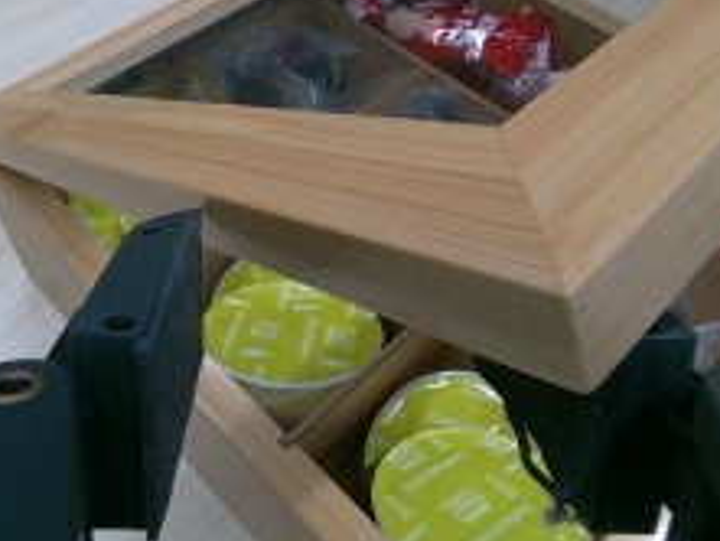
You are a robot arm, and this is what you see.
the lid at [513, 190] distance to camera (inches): 3
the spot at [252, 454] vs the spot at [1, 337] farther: spot at [1, 337]
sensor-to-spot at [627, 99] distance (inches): 4
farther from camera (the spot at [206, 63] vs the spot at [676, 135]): spot at [206, 63]
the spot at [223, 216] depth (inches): 5
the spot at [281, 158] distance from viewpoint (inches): 5
